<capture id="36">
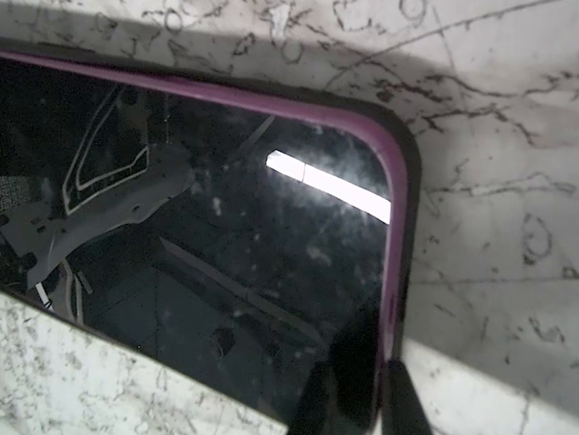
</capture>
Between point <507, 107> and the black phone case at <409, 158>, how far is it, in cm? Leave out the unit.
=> 2.1
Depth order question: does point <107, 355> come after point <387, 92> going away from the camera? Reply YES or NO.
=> YES
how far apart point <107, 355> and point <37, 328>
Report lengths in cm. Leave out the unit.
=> 3.2
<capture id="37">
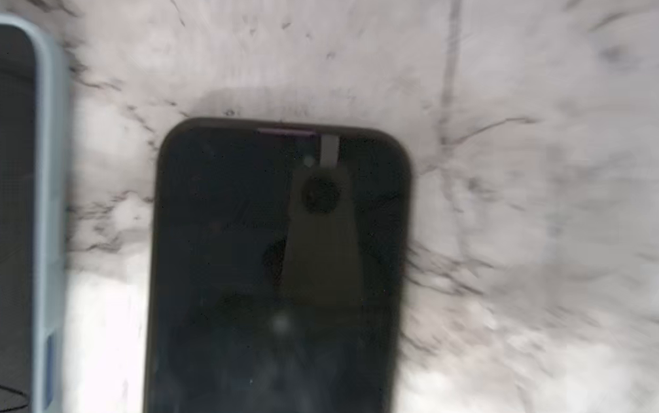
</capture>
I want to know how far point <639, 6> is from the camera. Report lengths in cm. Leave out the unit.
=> 14.1
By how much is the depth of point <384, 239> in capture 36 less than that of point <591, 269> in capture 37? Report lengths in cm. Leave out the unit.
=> 5.4
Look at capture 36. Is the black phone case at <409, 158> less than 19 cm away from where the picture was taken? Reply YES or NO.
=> YES
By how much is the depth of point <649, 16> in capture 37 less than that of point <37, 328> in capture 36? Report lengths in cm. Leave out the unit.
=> 4.2
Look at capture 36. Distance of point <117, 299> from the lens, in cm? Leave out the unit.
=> 13.7
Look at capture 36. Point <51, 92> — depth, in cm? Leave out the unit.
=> 12.0
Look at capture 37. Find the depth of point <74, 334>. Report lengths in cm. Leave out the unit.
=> 13.3
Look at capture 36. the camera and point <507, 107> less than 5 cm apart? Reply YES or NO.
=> NO
